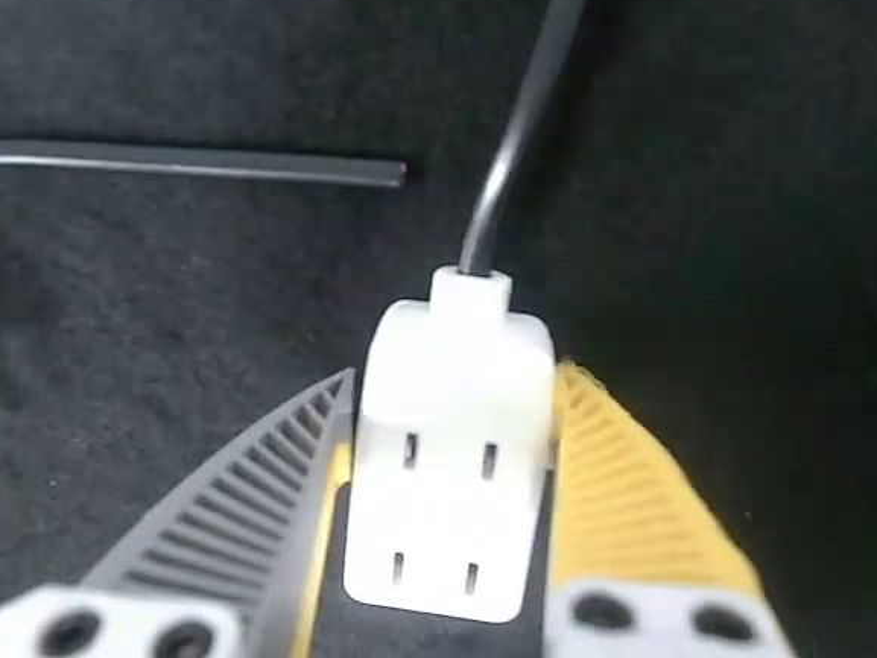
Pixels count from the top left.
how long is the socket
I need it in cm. 5.5 centimetres
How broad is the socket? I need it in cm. 3.0 centimetres
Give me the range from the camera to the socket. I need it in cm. 10.7 centimetres
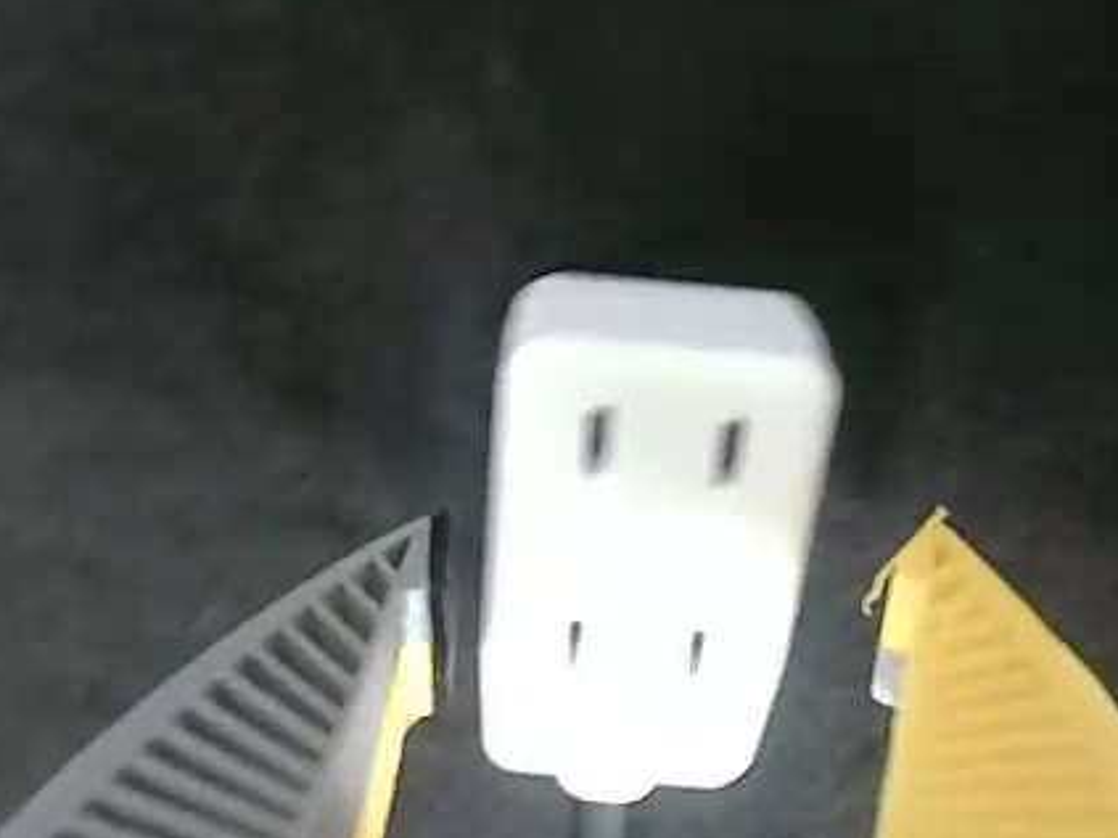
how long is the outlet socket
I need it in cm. 5.7 centimetres
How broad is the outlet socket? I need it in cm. 3.1 centimetres
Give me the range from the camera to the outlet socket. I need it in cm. 11.0 centimetres
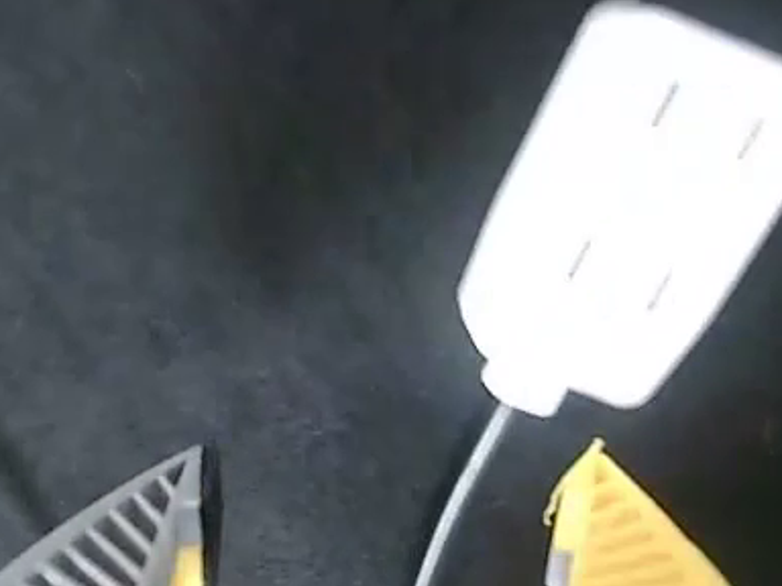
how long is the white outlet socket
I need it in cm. 5.5 centimetres
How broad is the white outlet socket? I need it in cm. 3.2 centimetres
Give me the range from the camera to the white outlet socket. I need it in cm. 11.8 centimetres
